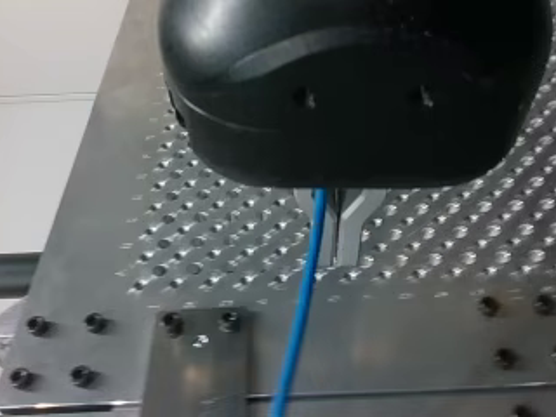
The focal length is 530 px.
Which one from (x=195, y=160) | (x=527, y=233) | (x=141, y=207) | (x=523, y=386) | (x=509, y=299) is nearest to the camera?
(x=523, y=386)

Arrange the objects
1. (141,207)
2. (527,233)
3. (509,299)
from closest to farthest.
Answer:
1. (509,299)
2. (527,233)
3. (141,207)

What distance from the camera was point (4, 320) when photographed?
31.0 cm

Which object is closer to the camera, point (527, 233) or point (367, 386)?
point (367, 386)

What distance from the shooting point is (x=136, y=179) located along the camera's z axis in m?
0.364

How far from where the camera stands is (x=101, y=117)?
41.2 centimetres

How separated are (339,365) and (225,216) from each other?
123 millimetres

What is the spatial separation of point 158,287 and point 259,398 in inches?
3.52

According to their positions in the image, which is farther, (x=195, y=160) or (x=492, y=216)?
(x=195, y=160)

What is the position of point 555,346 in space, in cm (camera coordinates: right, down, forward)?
(14.3, 7.1, 26.9)

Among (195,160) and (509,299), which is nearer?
(509,299)

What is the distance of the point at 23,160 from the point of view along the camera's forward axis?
4.739ft

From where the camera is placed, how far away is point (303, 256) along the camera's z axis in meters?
0.314

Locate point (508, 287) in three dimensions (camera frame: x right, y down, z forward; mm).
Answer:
(130, 45, 294)

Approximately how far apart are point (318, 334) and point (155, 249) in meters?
0.114

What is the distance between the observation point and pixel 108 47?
1.477m

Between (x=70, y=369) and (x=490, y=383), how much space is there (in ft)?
0.693

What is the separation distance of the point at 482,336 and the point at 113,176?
255mm

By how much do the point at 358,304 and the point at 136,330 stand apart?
0.121 metres

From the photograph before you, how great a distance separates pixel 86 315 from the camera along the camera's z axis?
293 mm

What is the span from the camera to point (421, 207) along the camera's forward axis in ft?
1.111

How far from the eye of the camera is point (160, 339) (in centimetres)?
27.6

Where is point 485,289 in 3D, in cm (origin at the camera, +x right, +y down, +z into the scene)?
(11.7, 4.6, 29.4)
